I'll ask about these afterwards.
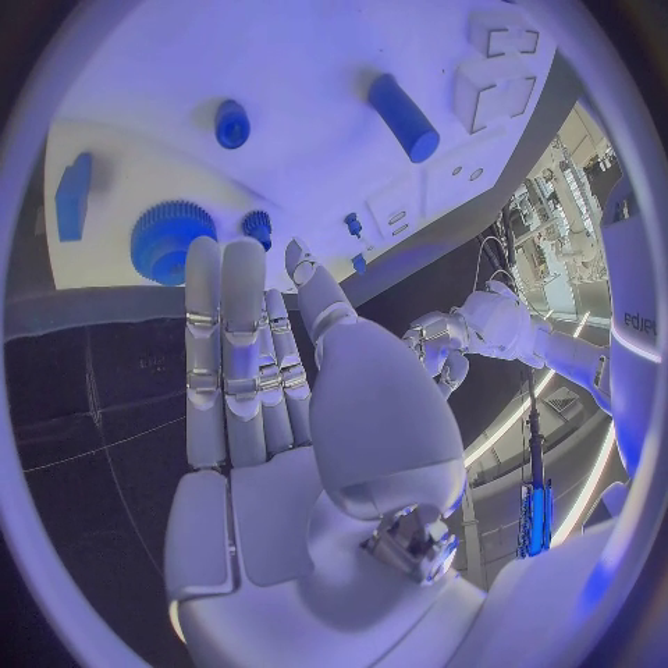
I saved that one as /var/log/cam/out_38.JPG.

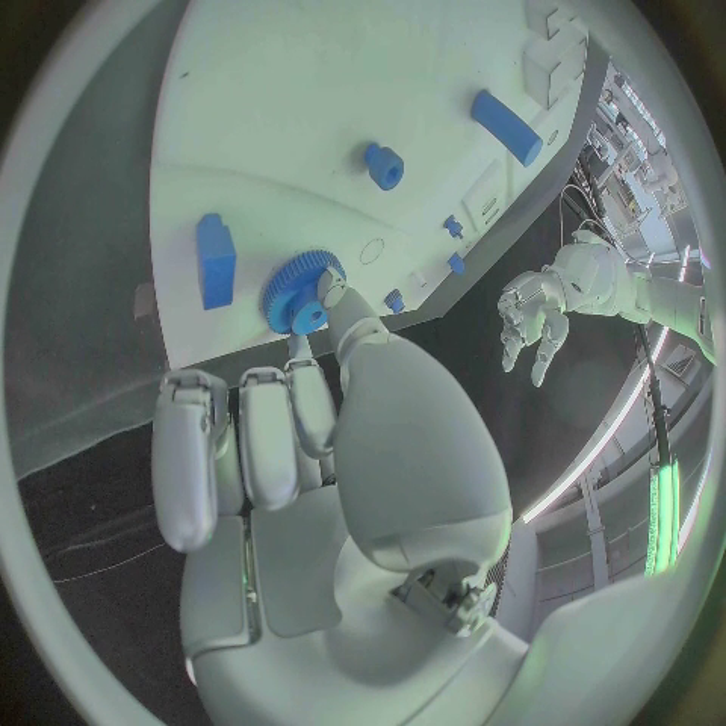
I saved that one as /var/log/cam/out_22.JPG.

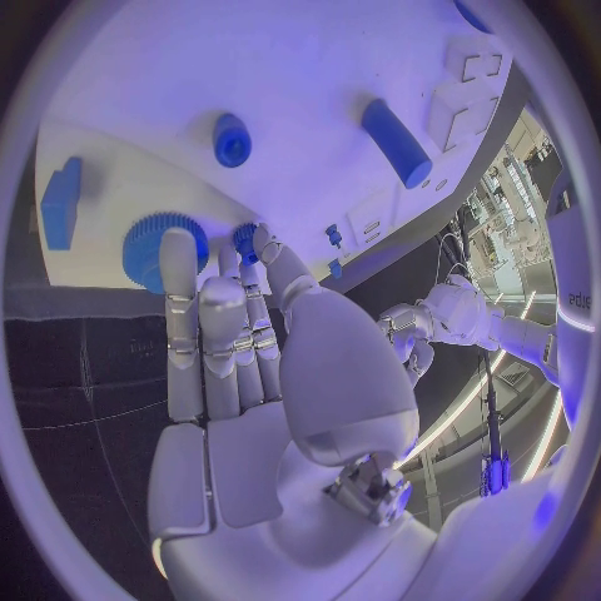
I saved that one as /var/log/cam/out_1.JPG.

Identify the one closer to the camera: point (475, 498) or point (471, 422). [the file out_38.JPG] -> point (471, 422)
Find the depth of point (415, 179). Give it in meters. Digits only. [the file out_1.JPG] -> 0.06
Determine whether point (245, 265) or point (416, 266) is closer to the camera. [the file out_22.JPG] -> point (245, 265)
